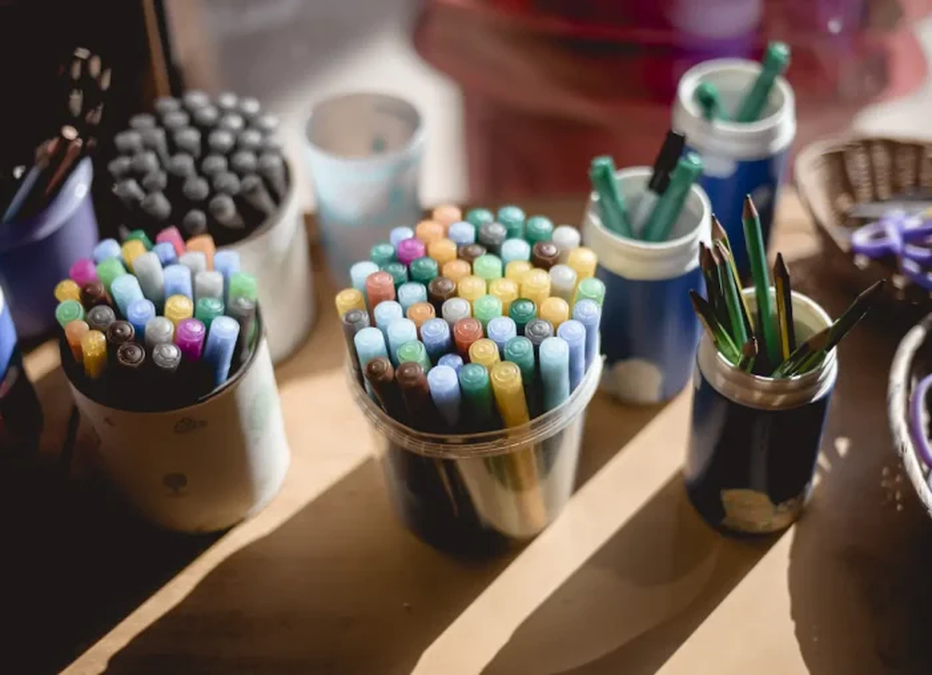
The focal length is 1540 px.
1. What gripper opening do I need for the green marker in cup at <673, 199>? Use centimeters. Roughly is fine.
Roughly 1 centimetre.
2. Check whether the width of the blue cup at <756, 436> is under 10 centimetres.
Yep.
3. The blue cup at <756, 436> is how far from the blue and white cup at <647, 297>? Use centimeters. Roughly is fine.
Roughly 10 centimetres.
